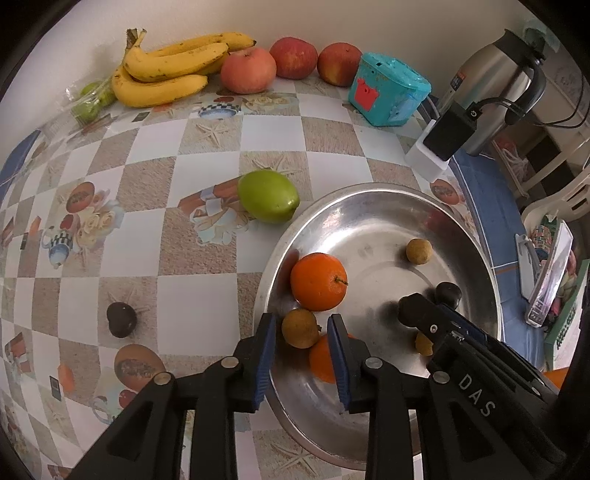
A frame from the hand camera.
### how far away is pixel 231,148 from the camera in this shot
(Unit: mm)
198 mm.

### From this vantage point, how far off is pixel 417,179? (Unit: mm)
230 mm.

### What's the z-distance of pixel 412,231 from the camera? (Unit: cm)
19.6 cm.

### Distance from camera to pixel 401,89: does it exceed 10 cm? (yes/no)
Yes.

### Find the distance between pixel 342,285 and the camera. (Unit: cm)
14.3 cm.

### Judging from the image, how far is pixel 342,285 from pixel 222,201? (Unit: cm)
12.0 cm.

